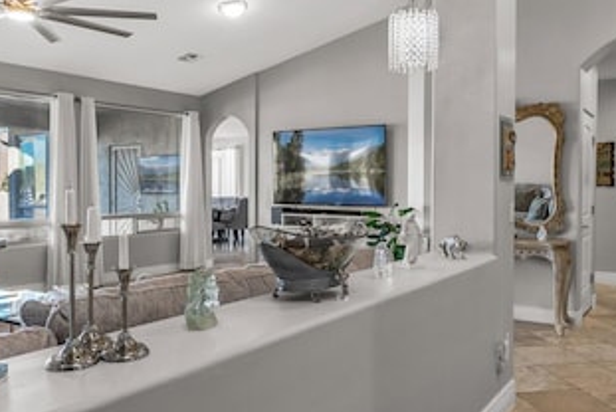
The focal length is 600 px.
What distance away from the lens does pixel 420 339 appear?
2295 mm

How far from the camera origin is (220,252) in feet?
32.7

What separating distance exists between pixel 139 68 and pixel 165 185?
200cm

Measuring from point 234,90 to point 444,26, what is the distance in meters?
6.09

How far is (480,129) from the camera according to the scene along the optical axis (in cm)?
320

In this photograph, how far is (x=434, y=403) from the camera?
2.43 metres

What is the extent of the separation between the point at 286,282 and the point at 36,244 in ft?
20.5

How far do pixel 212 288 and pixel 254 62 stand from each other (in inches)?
281

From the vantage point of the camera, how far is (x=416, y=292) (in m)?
2.23

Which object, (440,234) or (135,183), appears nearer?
(440,234)

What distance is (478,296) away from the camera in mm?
2891

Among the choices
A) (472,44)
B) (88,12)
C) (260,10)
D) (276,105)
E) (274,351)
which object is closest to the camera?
(274,351)

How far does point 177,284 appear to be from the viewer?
236 centimetres

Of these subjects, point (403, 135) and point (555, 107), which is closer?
point (555, 107)

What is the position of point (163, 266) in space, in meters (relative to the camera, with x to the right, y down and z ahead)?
(-2.05, 0.85, 8.75)

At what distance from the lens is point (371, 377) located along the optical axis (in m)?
1.94

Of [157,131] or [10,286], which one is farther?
[157,131]

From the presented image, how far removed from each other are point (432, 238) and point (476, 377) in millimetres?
803

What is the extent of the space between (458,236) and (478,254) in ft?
0.57

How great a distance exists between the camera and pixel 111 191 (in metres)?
8.45

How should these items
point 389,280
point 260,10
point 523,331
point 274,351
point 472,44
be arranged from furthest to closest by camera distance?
1. point 260,10
2. point 523,331
3. point 472,44
4. point 389,280
5. point 274,351

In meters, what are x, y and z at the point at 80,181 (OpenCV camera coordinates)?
(-2.83, -0.32, 7.63)

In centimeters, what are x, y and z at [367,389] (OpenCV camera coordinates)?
(19, 58, 192)
